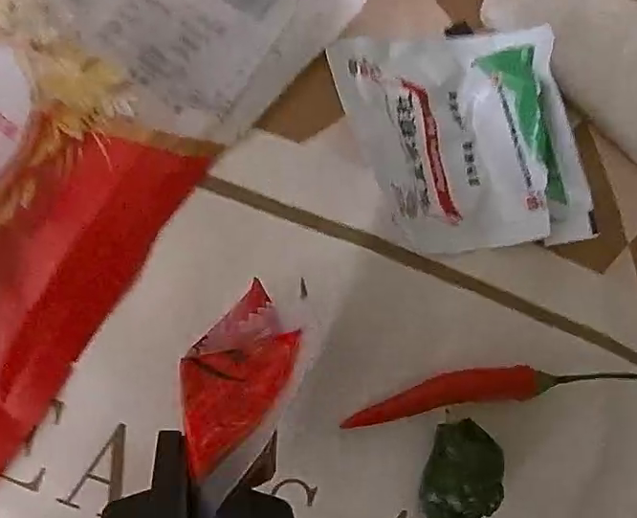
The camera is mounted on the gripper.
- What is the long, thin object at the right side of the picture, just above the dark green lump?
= It is a red chili pepper with a green stem.
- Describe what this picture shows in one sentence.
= A gripper holds a small red packet over a pale patterned surface with lettering, where a chili, a dark green object, white sachets and a larger red package also lie.
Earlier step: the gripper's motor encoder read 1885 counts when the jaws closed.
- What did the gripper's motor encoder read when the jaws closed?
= It read 1885 counts.
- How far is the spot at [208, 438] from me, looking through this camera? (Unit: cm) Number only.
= 10.4
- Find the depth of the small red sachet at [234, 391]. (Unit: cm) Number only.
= 11.3
